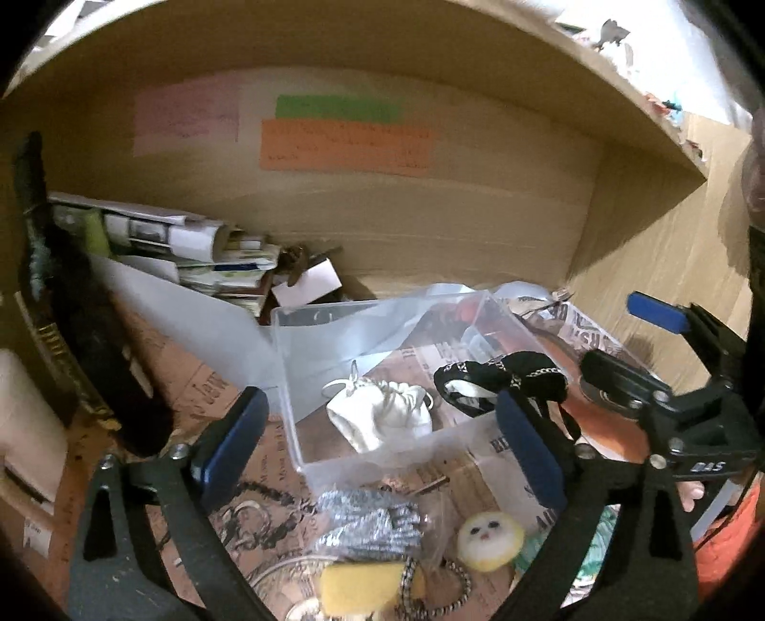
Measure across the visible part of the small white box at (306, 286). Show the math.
Physical size ~ 7.1 cm
Edge pixels: (277, 302), (335, 272)
Size in the image = sqrt((335 - 277)**2 + (302 - 272)**2) = 65 px
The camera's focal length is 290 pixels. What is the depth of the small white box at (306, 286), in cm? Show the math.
Depth = focal length * physical size / size in the image = 290 * 7.1 / 65 = 31.7 cm
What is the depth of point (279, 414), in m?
0.23
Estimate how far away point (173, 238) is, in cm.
19.0
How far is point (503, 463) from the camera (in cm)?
23.3
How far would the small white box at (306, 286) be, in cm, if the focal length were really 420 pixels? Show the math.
Depth = focal length * physical size / size in the image = 420 * 7.1 / 65 = 45.9 cm
